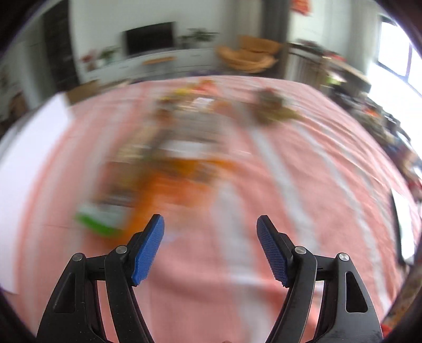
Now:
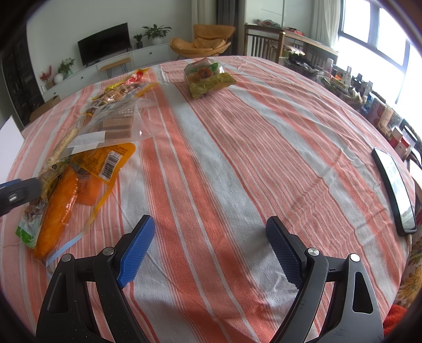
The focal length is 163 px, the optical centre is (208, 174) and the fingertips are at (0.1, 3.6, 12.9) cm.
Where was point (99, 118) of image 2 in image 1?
[186, 125]
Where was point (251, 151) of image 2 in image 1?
[309, 183]
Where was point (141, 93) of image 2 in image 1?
[214, 106]
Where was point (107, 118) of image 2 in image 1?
[196, 128]
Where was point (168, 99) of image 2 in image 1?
[239, 118]
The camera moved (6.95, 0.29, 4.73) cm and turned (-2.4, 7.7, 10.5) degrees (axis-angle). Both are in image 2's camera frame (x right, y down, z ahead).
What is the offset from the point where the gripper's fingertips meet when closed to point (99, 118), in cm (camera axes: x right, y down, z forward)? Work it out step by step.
In image 1: (186, 125)
Lens distortion: too large to triangulate
Depth ≈ 16.1 cm
Right of the camera ≈ -13.6 cm
Down from the camera ≈ -7.0 cm
From the fingertips = (right, down, depth) − fingertips = (-13.6, -7.0, 16.1) − (0.1, 3.6, 12.9) = (-13.7, -10.6, 3.2) cm
Between the fingers? no
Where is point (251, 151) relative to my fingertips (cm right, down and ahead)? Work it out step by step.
In image 1: (309, 183)
Lens distortion: too large to triangulate
Depth ≈ 16.9 cm
Right of the camera = (x − centre x) × depth / focal length = (251 − 208) × 16.9 / 163 = 4.5 cm
Down from the camera = (y − centre y) × depth / focal length = (151 − 174) × 16.9 / 163 = -2.4 cm
From the fingertips = (right, down, depth) − fingertips = (4.5, -2.4, 16.9) − (0.1, 3.6, 12.9) = (4.4, -6.0, 4.0) cm
Between the fingers? no
